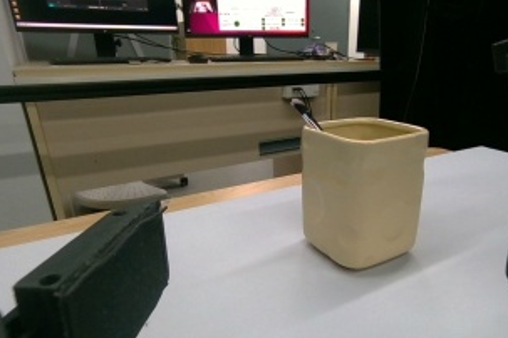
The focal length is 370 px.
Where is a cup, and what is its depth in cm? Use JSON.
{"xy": [366, 191], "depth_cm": 26.6}
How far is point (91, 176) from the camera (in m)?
1.298
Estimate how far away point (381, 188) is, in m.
0.270
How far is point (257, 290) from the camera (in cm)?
27.7
